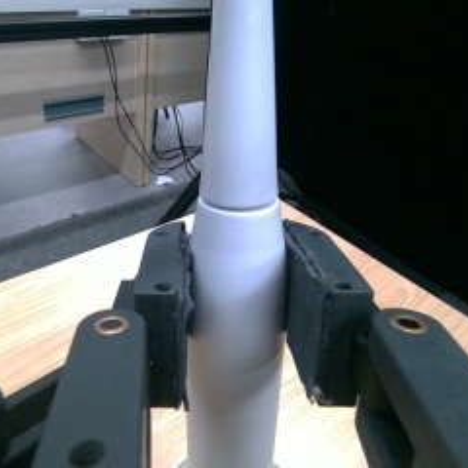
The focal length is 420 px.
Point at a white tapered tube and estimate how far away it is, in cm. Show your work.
Pixel: (236, 336)
Edge pixels: (193, 232), (281, 235)
Apparent size = √((281 − 193)² + (235 − 232)²) = 88 px
True size ≈ 1.9 cm
Depth = focal length × true size ÷ apparent size = 420 × 1.9 ÷ 88 = 9.1 cm
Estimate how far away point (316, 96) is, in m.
0.97
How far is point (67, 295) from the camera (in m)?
0.42
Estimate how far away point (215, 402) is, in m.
0.10
